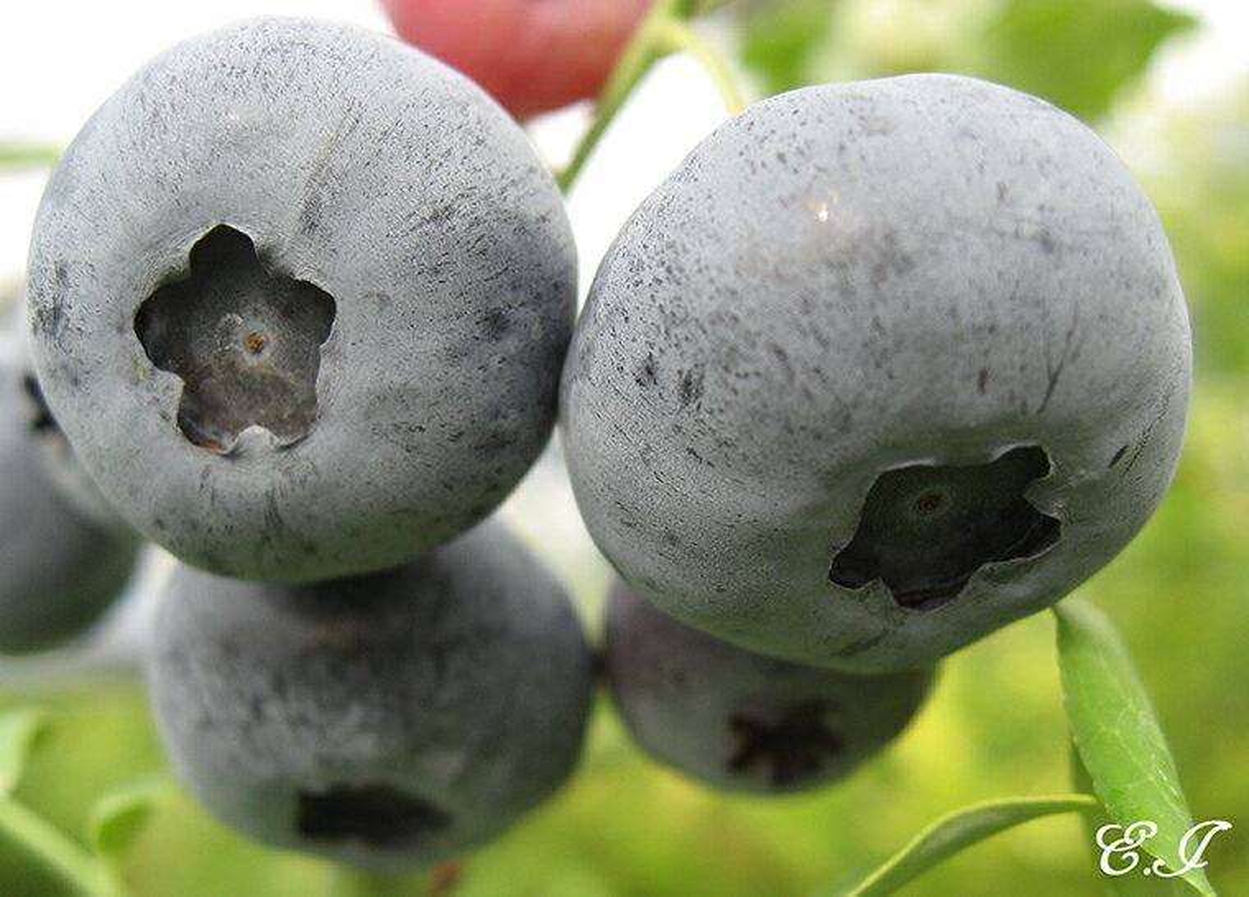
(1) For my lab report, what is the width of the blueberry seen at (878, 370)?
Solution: 1.7 centimeters
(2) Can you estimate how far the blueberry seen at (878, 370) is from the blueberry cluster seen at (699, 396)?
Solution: 0.6 centimeters
